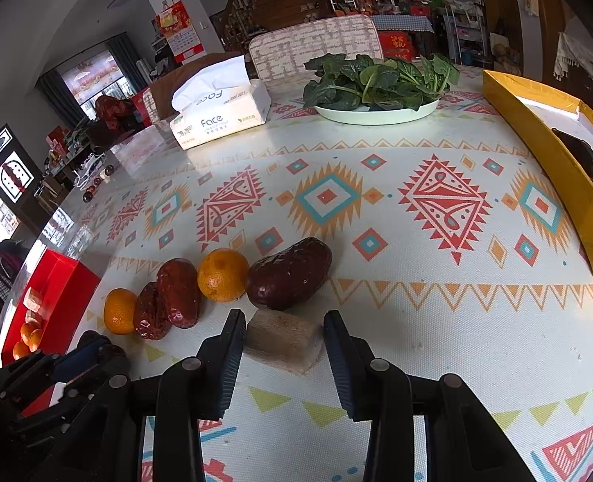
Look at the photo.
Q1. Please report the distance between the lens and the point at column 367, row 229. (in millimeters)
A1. Roughly 161 mm.

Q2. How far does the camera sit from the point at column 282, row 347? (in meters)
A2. Roughly 0.105 m.

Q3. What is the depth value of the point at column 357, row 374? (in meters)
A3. Roughly 0.073 m.

